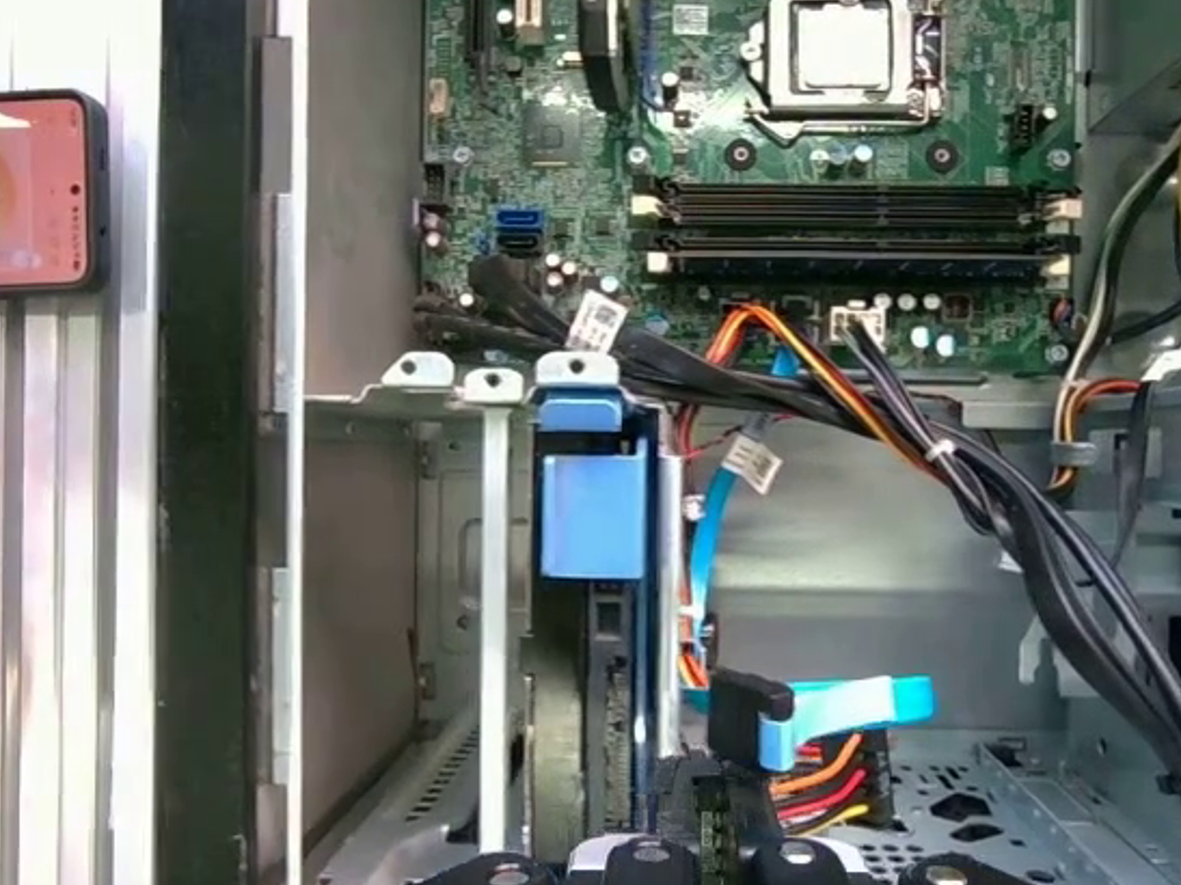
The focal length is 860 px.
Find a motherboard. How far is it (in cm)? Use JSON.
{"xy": [812, 124], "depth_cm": 31.6}
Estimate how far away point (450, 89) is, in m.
0.320
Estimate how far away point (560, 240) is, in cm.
31.9
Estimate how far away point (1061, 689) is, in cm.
27.4
